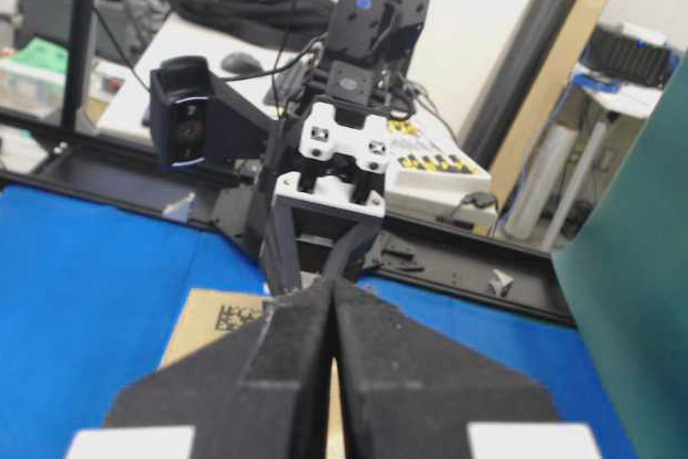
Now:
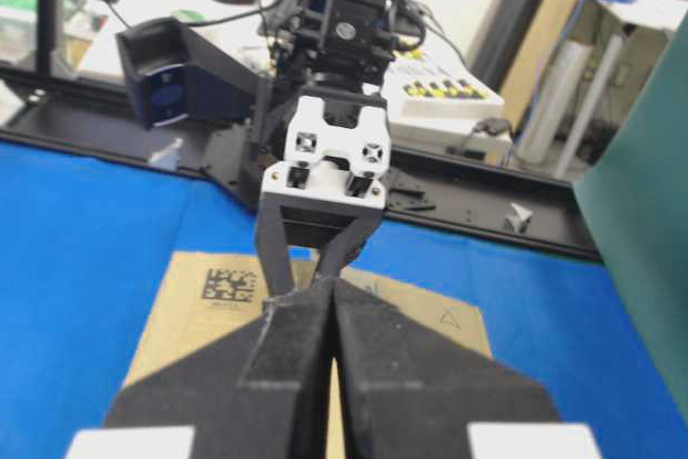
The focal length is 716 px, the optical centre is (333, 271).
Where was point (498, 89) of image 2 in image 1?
[487, 167]
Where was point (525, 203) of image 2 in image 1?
[507, 271]
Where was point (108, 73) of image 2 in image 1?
[125, 131]
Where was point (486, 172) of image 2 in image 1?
[472, 240]
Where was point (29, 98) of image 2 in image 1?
[53, 150]
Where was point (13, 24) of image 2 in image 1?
[28, 81]
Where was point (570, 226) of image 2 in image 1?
[548, 295]
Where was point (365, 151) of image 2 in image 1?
moved
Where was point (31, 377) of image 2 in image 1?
[51, 398]
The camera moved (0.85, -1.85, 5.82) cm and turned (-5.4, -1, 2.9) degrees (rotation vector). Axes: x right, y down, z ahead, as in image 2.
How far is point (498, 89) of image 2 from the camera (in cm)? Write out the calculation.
Match in image 1: (487, 167)
Lens distortion: small
Without the rotation = (487, 167) rotated by (5.4, 1, -2.9) degrees = (496, 88)
Disparity in x = 496 - 498 = -2 px, too small to triangulate
Depth ~ 272.9 cm
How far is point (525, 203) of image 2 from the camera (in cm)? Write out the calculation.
Match in image 1: (507, 271)
Lens distortion: small
Without the rotation = (507, 271) rotated by (5.4, 1, -2.9) degrees = (519, 194)
Disparity in y = 194 - 203 = -9 px, too small to triangulate
Depth ~ 89.6 cm
